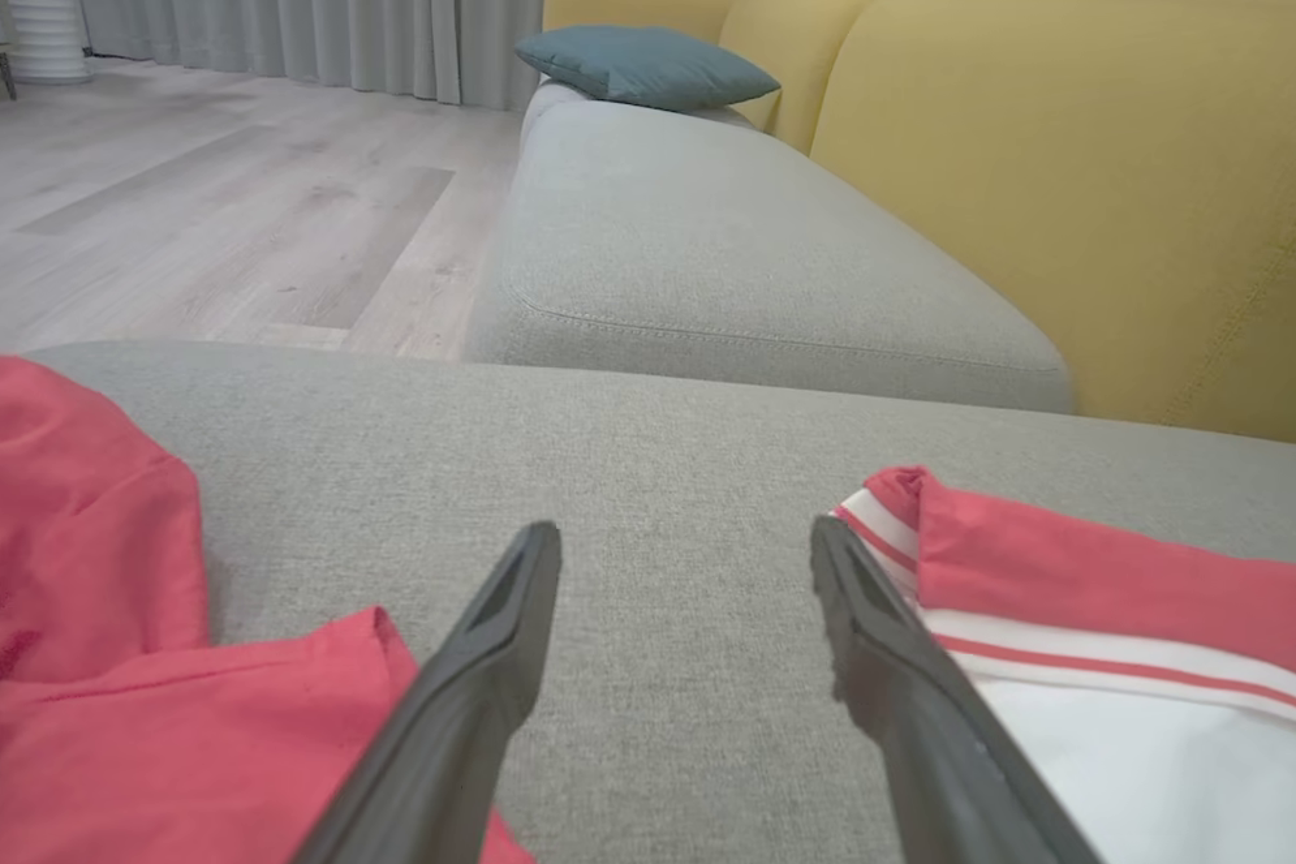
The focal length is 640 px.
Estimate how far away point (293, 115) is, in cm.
233.1
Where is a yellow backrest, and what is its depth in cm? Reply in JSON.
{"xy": [1150, 183], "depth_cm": 57.4}
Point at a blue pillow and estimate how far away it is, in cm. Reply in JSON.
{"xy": [644, 67], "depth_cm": 135.5}
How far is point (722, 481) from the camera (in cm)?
25.7
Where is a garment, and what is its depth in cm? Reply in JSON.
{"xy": [1150, 611], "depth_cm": 18.2}
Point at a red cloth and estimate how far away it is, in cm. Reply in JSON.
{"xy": [17, 611], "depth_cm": 14.2}
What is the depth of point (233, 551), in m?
0.19
